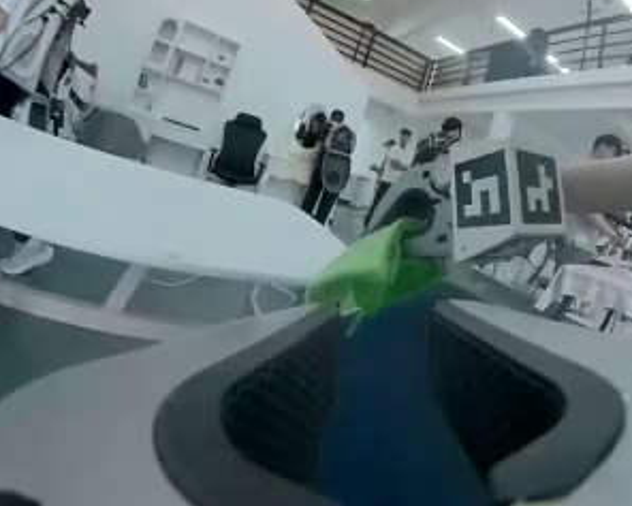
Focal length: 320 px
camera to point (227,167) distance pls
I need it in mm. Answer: 3316 millimetres
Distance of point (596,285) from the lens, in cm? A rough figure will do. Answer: 114 centimetres
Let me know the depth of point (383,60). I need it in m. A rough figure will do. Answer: 4.77 metres
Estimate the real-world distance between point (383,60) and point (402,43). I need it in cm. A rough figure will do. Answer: 63 centimetres
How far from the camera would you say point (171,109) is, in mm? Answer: 3102 millimetres
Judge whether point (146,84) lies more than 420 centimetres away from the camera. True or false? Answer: false
